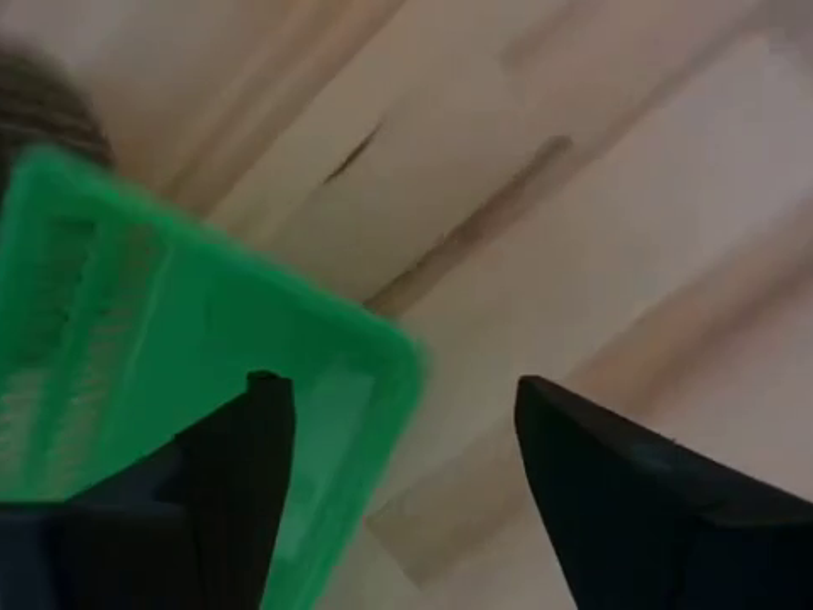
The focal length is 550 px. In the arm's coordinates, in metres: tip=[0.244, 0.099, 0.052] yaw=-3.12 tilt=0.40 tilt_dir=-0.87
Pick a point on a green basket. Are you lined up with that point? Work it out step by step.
Green basket: at (134, 314)
Going straight down, the gripper lands at: (455, 360)
Error right in the image ≈ -0.117 m
Error up in the image ≈ 0.014 m
Image right, in the arm's axes = (cos(yaw), sin(yaw)) = (cos(-3.12), sin(-3.12)) = (-1.000, -0.022)
Image up, in the arm's axes = (-sin(yaw), cos(yaw)) = (0.022, -1.000)
Move = error right × image right + error up × image up = -0.117 × (-1.000, -0.022) + 0.014 × (0.022, -1.000) = (0.117, -0.011) m
New position = tip + move = (0.244, 0.099) + (0.117, -0.011) = (0.361, 0.088) m
Length of the move = √(0.117² + (-0.011)²) = 0.118 m
Lined up (within 0.02 m)? 0.118 ≥ 0.02, so no
